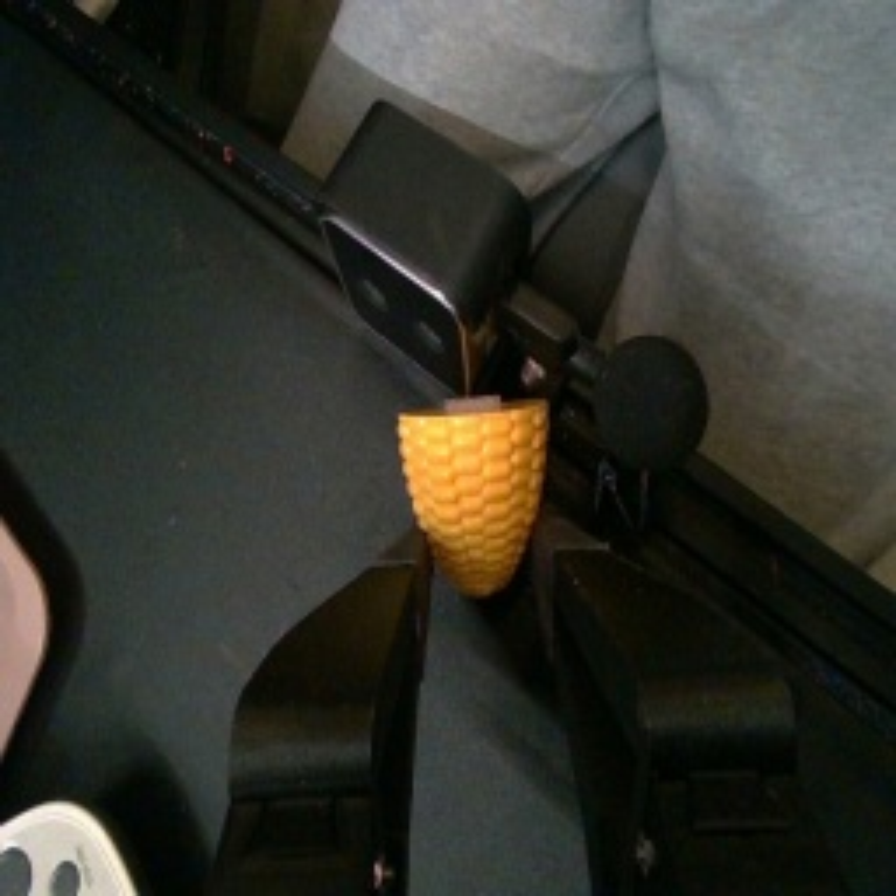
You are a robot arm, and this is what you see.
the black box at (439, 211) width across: 4.6cm.
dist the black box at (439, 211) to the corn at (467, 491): 4.7cm.
